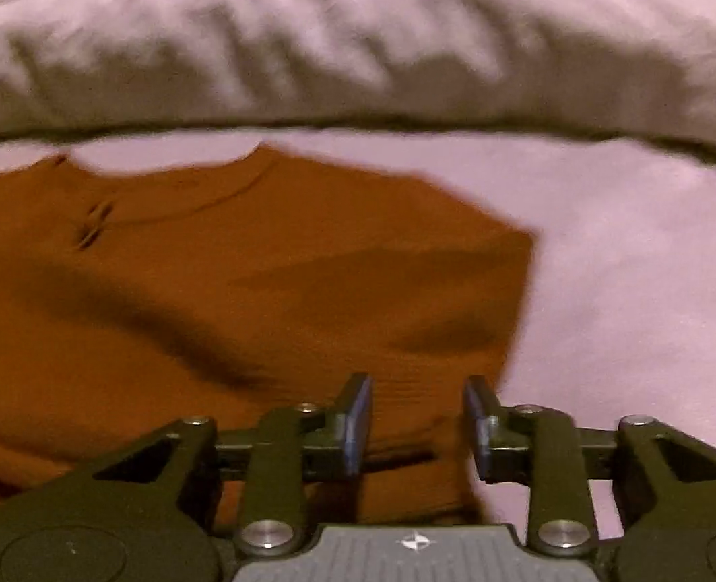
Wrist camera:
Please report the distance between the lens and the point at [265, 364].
0.177 meters

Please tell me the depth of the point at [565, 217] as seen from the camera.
0.277 meters

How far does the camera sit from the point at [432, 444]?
0.144 meters

